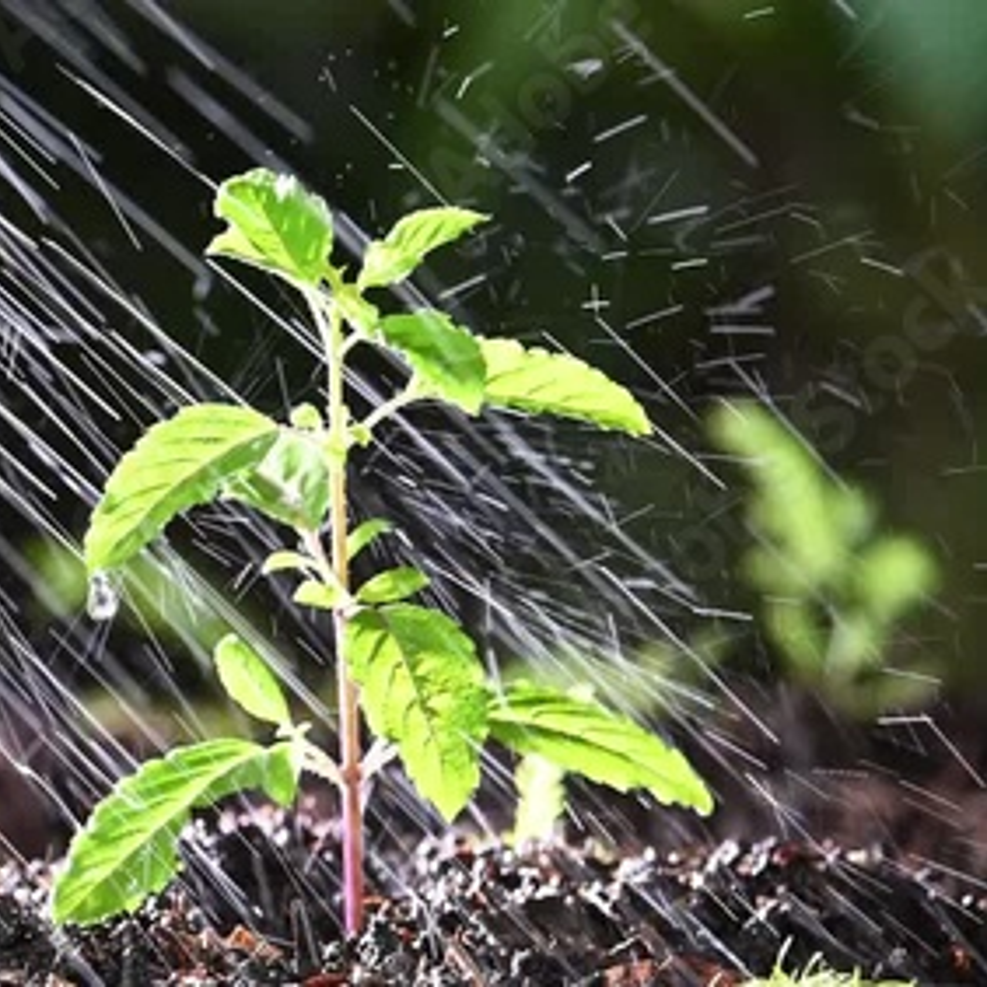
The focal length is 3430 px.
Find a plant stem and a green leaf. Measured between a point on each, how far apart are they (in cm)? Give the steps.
Plant stem: pixel (341, 649), depth: about 66.2 cm
Green leaf: pixel (159, 820), depth: about 66.1 cm
Offset across the image: about 4.8 cm
Depth offset = 66.2 - 66.1 = 0.1 cm
Distance = sqrt(offset across the image^2 + depth offset^2) = sqrt(4.8^2 + 0.1^2) = 4.8 cm
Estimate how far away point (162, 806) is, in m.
0.666
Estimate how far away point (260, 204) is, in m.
0.651
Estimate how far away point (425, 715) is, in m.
0.646
